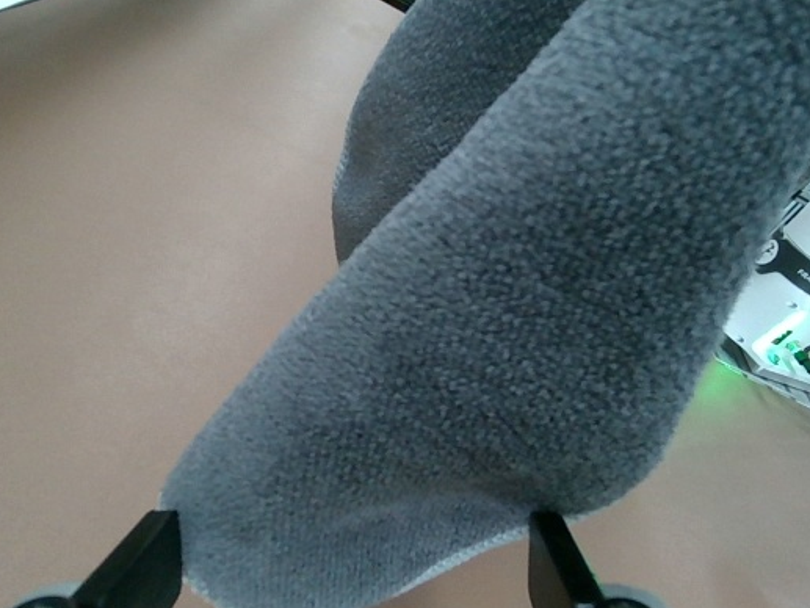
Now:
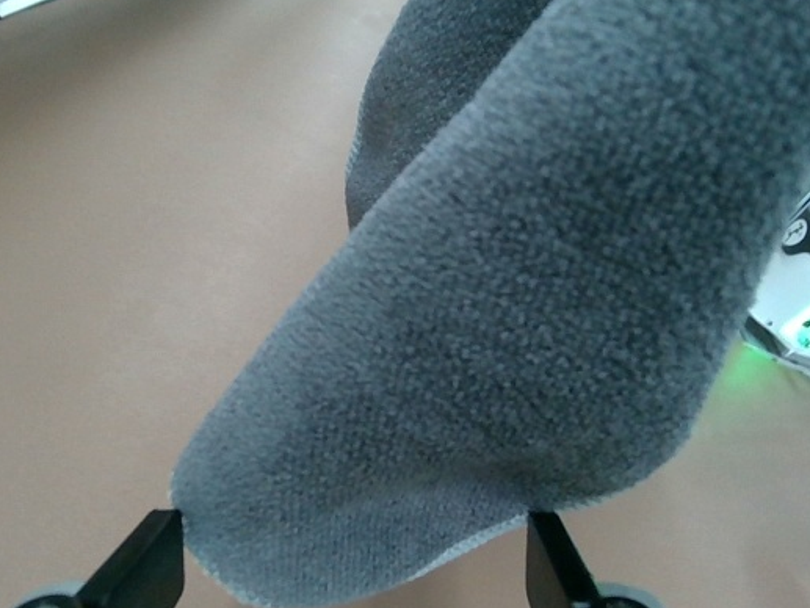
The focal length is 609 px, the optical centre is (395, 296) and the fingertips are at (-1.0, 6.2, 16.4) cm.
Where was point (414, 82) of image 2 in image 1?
[401, 108]
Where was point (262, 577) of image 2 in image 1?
[251, 594]
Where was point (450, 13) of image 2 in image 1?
[437, 45]
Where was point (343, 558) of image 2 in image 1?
[331, 575]
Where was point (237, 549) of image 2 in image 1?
[227, 568]
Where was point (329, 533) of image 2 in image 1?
[318, 551]
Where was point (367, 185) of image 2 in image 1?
[353, 203]
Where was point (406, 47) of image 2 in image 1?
[394, 74]
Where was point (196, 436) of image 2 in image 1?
[186, 458]
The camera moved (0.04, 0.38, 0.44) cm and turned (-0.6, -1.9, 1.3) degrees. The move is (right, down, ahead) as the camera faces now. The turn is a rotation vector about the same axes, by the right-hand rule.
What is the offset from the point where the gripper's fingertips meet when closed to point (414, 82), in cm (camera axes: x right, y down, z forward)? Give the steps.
Match in image 1: (401, 108)
Lens distortion: small
Corrected for the turn = (401, 108) rotated by (0.6, 1.9, -1.3) degrees = (417, 101)
Shift in y = 101 - 82 = 19 px
Pixels from centre = 101 - 296 = -195 px
Depth = (focal length * move down - pixels from centre * move ahead) / shift = (609 * 0.38 - (-195) * 0.44) / 19 = (231.42 - (-85.8)) / 19 = 317.22 / 19 = 16.7 cm
Right of the camera = (x - centre x) * depth / focal length = (414 - 395) * 16.7 / 609 = 0.5 cm
Down from the camera = (y - centre y) * depth / focal length = (82 - 296) * 16.7 / 609 = -5.9 cm
Offset = (right, down, depth) - fingertips = (0.5, -5.9, 16.7) - (-1.0, 6.2, 16.4) = (1.5, -12.1, 0.3) cm
Would closing now pinch that exact spot? no
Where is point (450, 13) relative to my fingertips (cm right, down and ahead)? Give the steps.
Match in image 1: (437, 45)
Lens distortion: small
Corrected for the turn = (437, 45) rotated by (0.6, 1.9, -1.3) degrees = (452, 36)
Shift in y = 36 - 13 = 23 px
Pixels from centre = 36 - 296 = -260 px
Depth = (focal length * move down - pixels from centre * move ahead) / shift = (609 * 0.38 - (-260) * 0.44) / 23 = (231.42 - (-114.4)) / 23 = 345.82 / 23 = 15.0 cm
Right of the camera = (x - centre x) * depth / focal length = (450 - 395) * 15.0 / 609 = 1.4 cm
Down from the camera = (y - centre y) * depth / focal length = (13 - 296) * 15.0 / 609 = -7.0 cm
Offset = (right, down, depth) - fingertips = (1.4, -7.0, 15.0) - (-1.0, 6.2, 16.4) = (2.4, -13.2, -1.4) cm
Would closing now pinch that exact spot? no
